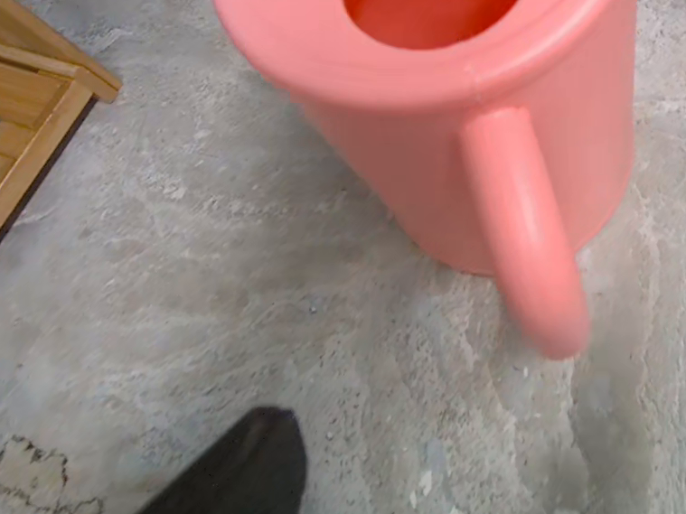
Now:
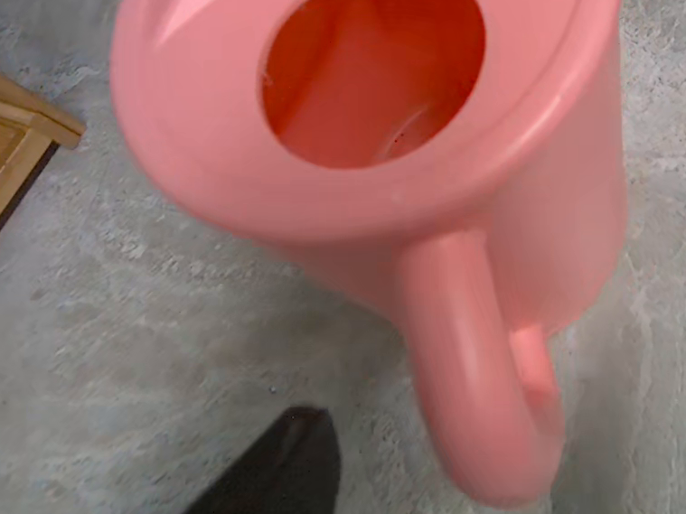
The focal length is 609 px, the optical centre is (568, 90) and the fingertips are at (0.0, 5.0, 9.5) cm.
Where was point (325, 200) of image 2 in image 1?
[406, 73]
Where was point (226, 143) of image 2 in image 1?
[317, 33]
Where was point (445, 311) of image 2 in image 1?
[502, 170]
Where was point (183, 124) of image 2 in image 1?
[278, 20]
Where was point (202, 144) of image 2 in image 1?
[296, 34]
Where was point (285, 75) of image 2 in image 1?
out of view
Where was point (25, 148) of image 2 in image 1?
[70, 99]
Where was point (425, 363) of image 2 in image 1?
[489, 223]
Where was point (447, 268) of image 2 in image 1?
[506, 138]
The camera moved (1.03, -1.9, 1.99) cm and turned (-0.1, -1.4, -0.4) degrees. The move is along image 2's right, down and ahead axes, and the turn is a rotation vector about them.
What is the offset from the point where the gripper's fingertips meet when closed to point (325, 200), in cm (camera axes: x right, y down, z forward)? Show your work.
In image 1: (406, 73)
Lens distortion: small
With the camera's turn undone = (406, 73) rotated by (0.1, 1.4, 0.4) degrees = (422, 71)
Parallax in y = 71 - 200 = -129 px
Pixels from centre = 71 - 90 = -19 px
Depth = (focal length * move down - pixels from centre * move ahead) / parallax = (609 * (-1.9) - (-19) * 1.99) / (-129) = (-1157.1 - (-37.81)) / (-129) = -1119.29 / (-129) = 8.7 cm
Right of the camera = (x - centre x) * depth / focal length = (325 - 568) * 8.7 / 609 = -3.5 cm
Down from the camera = (y - centre y) * depth / focal length = (200 - 90) * 8.7 / 609 = 1.6 cm
From the fingertips = (right, down, depth) - fingertips = (-3.5, 1.6, 8.7) - (0.0, 5.0, 9.5) = (-3.5, -3.4, -0.8) cm
Between the fingers? no
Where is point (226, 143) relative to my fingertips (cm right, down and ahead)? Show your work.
In image 1: (317, 33)
Lens distortion: small
With the camera's turn undone = (317, 33) rotated by (0.1, 1.4, 0.4) degrees = (335, 31)
Parallax in y = 31 - 143 = -112 px
Pixels from centre = 31 - 90 = -59 px
Depth = (focal length * move down - pixels from centre * move ahead) / parallax = (609 * (-1.9) - (-59) * 1.99) / (-112) = (-1157.1 - (-117.41)) / (-112) = -1039.69 / (-112) = 9.3 cm
Right of the camera = (x - centre x) * depth / focal length = (226 - 568) * 9.3 / 609 = -5.2 cm
Down from the camera = (y - centre y) * depth / focal length = (143 - 90) * 9.3 / 609 = 0.8 cm
From the fingertips = (right, down, depth) - fingertips = (-5.2, 0.8, 9.3) - (0.0, 5.0, 9.5) = (-5.2, -4.2, -0.2) cm
Between the fingers? no
